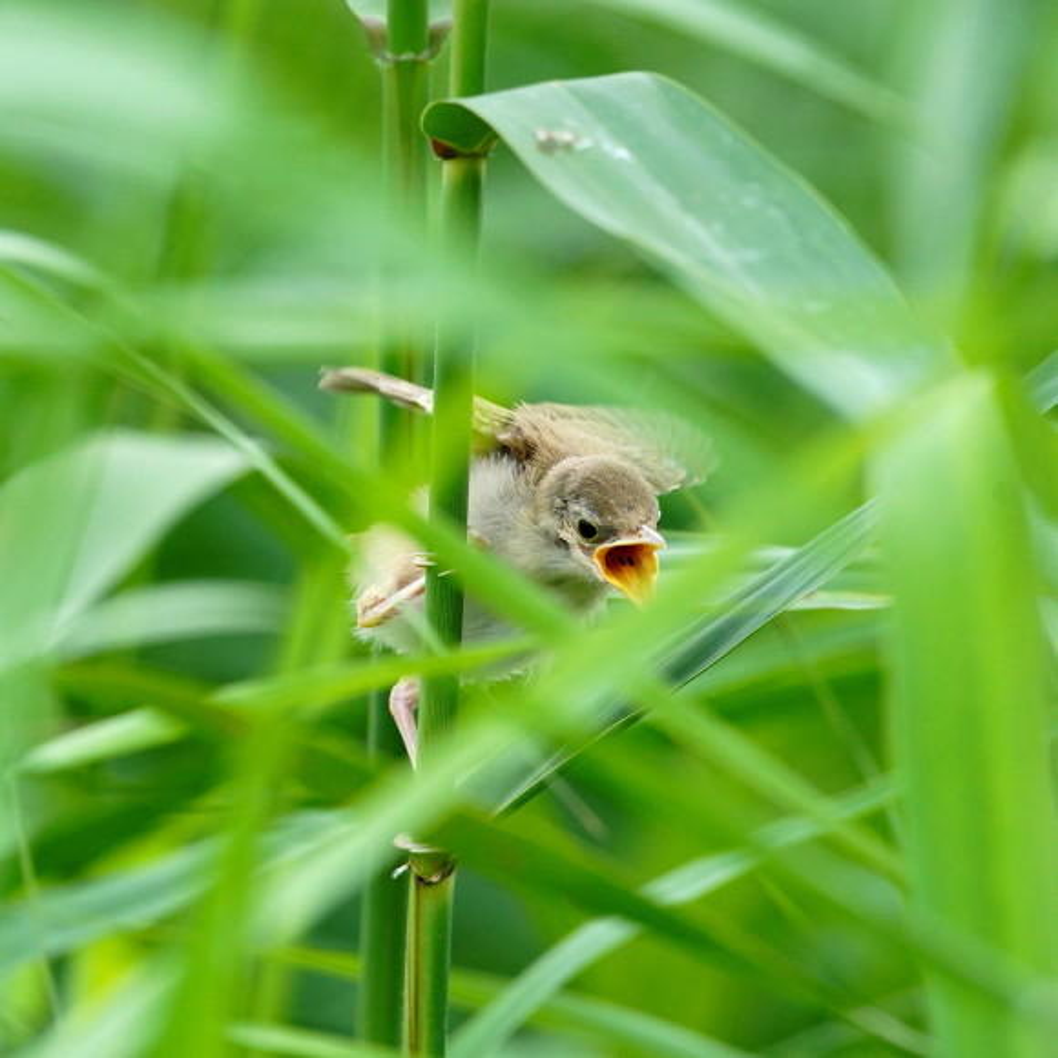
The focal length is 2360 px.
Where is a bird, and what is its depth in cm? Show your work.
Pixel: (531, 513)
Edge pixels: (356, 601), (699, 433)
Size in pixels = sqrt((699 - 356)**2 + (601 - 433)**2) = 382 px
Physical size ~ 8.2 cm
Depth = focal length * physical size / size in pixels = 2360 * 8.2 / 382 = 50.7 cm
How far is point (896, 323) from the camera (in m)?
0.31
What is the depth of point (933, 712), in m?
0.31
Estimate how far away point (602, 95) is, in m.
0.36
